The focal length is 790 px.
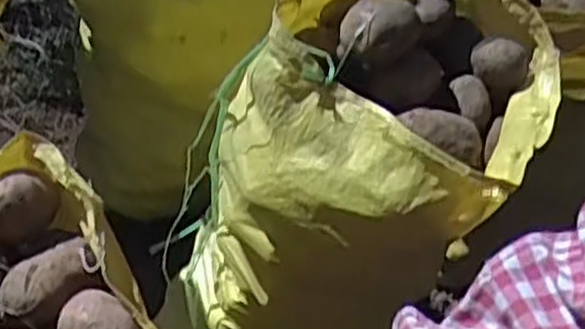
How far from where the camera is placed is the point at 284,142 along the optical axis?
0.899 metres

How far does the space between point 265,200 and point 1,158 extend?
1.024 ft

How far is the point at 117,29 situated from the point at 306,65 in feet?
1.895

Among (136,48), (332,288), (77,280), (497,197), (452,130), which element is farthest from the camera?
(136,48)

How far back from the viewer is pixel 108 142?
157.2 centimetres

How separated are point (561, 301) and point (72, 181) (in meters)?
0.450

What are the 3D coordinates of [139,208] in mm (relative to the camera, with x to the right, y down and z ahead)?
(-334, 96, 1714)

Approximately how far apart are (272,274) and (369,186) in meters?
0.236

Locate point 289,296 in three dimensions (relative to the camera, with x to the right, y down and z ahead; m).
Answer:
(-0.005, 0.173, 1.040)

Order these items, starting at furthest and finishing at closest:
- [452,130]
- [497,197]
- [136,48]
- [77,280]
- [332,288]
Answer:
[136,48], [332,288], [452,130], [497,197], [77,280]

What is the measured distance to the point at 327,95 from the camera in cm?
87.1

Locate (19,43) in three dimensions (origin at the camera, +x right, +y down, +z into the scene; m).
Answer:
(-0.754, -0.335, 2.138)

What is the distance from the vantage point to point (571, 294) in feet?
1.227

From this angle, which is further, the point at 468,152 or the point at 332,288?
the point at 332,288

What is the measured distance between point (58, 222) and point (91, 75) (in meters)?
0.720

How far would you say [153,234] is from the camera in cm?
177.7

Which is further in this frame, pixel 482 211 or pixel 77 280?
pixel 482 211

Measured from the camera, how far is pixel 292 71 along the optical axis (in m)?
0.879

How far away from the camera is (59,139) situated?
2.118 meters

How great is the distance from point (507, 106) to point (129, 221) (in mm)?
1015

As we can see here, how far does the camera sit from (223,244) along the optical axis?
1.203 metres

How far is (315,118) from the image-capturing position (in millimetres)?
871

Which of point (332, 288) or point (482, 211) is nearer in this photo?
point (482, 211)
